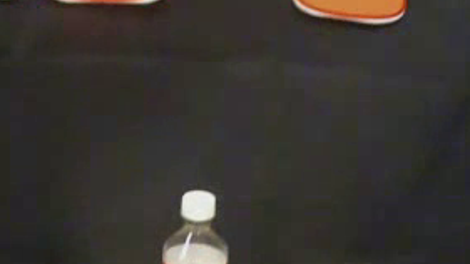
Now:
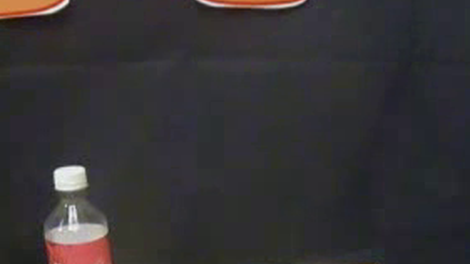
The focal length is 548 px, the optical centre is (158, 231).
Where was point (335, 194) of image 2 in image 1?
[396, 207]
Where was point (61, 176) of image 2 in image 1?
[188, 201]
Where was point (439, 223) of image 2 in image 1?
out of view
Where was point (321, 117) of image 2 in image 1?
[397, 134]
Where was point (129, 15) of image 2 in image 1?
[223, 13]
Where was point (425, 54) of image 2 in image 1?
out of view
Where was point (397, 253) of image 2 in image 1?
out of view
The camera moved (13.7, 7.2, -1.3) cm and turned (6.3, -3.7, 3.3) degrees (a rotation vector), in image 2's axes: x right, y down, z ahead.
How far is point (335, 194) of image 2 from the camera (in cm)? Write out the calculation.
In image 1: (396, 207)
Lens distortion: too large to triangulate
Depth by eye ≈ 68.6 cm
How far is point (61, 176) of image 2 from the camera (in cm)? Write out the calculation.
In image 1: (188, 201)
Lens distortion: too large to triangulate
Depth by eye ≈ 45.5 cm
